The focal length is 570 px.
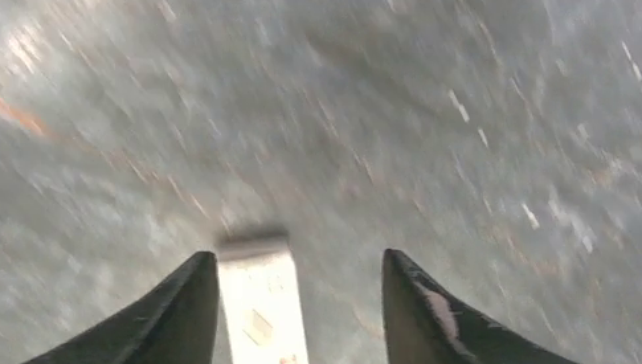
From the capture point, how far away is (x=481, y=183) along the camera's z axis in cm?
24.6

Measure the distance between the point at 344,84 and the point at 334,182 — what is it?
1.56 inches

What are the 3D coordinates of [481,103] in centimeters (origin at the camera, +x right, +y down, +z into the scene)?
(6.5, -3.2, 23.6)

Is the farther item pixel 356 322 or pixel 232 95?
pixel 356 322

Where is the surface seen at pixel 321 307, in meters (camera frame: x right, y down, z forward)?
(0.000, 0.055, 0.248)

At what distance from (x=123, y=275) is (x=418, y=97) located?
139 mm

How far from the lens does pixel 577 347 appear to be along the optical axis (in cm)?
28.1

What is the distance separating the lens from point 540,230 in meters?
0.258

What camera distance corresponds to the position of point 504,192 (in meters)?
0.249

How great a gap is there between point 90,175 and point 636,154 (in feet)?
0.757

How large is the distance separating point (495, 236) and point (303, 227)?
8.6 centimetres

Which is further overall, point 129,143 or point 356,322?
point 356,322

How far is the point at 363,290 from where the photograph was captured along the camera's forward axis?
0.820ft

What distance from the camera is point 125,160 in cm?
21.6

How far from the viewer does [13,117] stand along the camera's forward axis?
20.4cm

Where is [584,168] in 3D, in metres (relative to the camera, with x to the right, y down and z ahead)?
(0.115, -0.006, 0.254)

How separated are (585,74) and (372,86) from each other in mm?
91

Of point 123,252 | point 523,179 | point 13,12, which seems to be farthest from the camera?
point 523,179

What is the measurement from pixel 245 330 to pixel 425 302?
0.136 m

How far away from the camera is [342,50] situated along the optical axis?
22.0cm

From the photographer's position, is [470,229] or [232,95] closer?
[232,95]

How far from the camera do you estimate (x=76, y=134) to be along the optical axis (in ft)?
0.688

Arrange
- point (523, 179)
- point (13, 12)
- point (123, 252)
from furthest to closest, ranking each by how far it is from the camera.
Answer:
point (523, 179) > point (123, 252) > point (13, 12)
